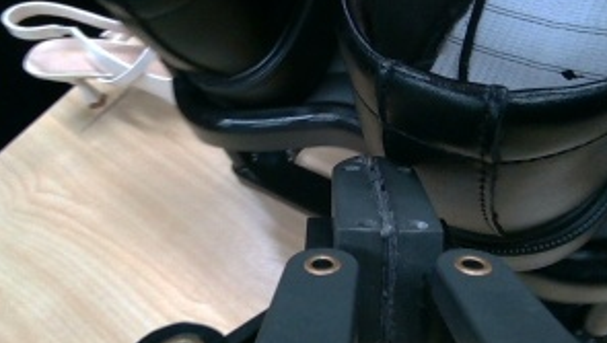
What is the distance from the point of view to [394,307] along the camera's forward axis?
80 mm

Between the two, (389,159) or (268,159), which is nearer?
(389,159)

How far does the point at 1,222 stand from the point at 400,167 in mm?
424

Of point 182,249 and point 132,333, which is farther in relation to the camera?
point 182,249

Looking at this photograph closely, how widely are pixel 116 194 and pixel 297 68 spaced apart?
0.243 meters

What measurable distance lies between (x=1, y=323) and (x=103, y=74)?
21.2 cm

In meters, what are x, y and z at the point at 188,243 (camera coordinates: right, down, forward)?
(-0.084, 0.053, 0.336)

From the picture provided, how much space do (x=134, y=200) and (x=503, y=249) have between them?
317 mm

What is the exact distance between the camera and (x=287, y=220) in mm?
321

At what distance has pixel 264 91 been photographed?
0.216 meters

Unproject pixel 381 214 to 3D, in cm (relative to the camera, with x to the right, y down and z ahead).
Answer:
(1.5, 0.8, 8.3)

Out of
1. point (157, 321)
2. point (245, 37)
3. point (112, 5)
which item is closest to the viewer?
point (112, 5)

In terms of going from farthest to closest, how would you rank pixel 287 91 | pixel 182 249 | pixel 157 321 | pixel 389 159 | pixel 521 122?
pixel 182 249 > pixel 157 321 > pixel 287 91 > pixel 389 159 > pixel 521 122

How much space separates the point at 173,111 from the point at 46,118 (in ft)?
0.516

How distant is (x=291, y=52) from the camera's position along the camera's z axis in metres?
0.207

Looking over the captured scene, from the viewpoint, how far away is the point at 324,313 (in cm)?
6.0

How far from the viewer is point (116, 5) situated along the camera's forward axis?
16.9cm

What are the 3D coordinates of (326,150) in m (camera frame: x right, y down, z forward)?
(0.018, -0.016, 0.346)

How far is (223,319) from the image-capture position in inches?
11.54

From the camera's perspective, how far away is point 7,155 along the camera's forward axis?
1.533ft

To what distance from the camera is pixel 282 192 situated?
32.3cm

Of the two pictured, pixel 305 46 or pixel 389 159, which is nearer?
pixel 389 159

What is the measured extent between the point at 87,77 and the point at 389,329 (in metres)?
0.410
